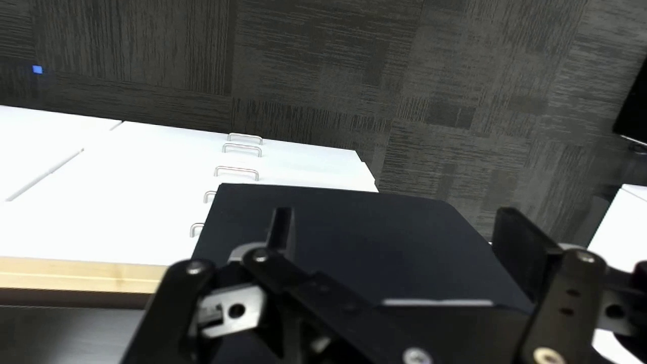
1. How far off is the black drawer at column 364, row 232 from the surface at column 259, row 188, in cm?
Around 15.2 cm.
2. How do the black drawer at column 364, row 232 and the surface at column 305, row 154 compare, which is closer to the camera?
The black drawer at column 364, row 232.
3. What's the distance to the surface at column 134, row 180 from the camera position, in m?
Around 0.858 m.
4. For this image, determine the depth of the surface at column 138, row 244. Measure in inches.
Around 25.2 in.
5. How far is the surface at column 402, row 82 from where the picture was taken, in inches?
Around 56.3 in.
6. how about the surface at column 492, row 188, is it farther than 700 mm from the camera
Yes.
